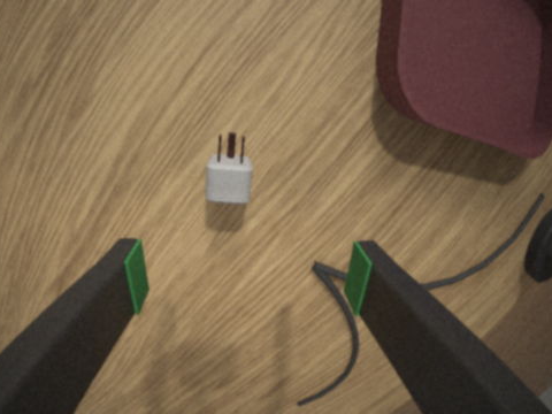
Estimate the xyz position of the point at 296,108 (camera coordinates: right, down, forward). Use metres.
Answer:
(0.013, -0.060, 0.181)

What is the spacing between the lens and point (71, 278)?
0.678ft

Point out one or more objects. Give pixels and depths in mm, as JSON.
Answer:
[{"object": "tray", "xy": [476, 68], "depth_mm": 179}, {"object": "charger", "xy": [229, 175], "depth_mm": 160}]

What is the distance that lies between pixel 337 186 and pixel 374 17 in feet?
0.38

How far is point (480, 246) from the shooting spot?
0.797 ft

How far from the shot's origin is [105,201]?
7.37 inches

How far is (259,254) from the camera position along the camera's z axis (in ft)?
0.71

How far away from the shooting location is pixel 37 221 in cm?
18.5

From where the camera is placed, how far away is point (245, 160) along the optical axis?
0.17 meters

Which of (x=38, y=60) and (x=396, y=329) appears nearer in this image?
(x=396, y=329)

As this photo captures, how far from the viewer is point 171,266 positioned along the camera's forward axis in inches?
8.33

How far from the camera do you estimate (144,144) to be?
0.580 feet

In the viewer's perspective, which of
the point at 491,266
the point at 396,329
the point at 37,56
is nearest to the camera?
the point at 396,329

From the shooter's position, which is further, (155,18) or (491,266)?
(491,266)

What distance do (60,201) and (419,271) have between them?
29.5cm

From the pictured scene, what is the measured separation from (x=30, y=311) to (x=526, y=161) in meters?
0.50

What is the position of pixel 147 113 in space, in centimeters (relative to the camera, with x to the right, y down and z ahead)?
(-7.8, -5.9, 17.0)

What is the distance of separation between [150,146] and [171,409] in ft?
0.98
